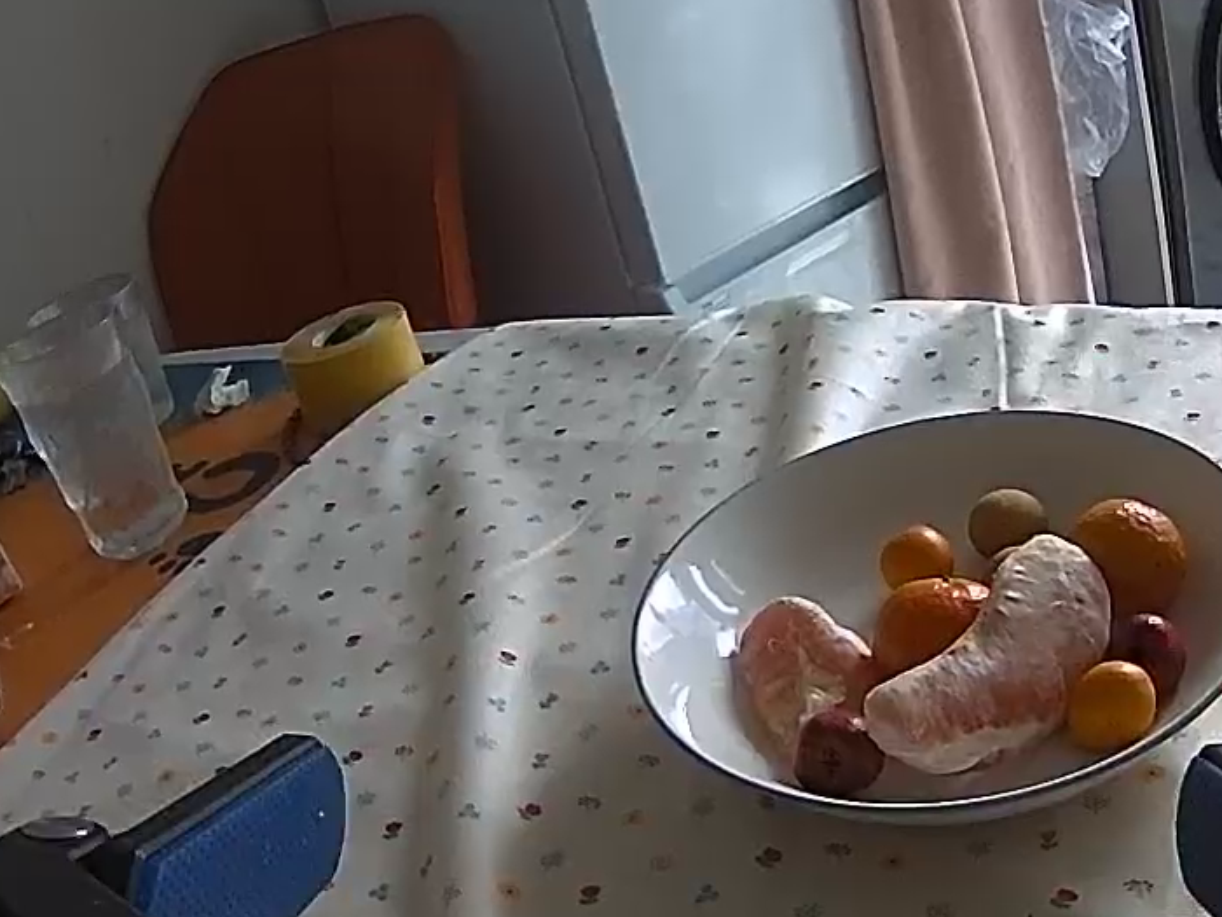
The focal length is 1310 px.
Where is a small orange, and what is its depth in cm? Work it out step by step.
Location: (1128, 540)
Opposite edges: (1106, 500), (1167, 606)
Span in the image = sqrt((1167 - 1106)^2 + (606 - 500)^2) = 122 px
True span: about 3.9 cm
Depth = focal length * true span / span in the image = 1310 * 3.9 / 122 = 41.9 cm
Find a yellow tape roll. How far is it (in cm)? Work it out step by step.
Location: (362, 351)
Opposite edges: (297, 393), (410, 323)
Span in the image = sqrt((410 - 297)^2 + (393 - 323)^2) = 133 px
True span: about 7.7 cm
Depth = focal length * true span / span in the image = 1310 * 7.7 / 133 = 75.8 cm
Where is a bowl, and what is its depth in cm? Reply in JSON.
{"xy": [807, 524], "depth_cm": 48.1}
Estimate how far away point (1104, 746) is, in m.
0.358
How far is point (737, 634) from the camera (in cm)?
44.7
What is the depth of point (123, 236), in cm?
137.9
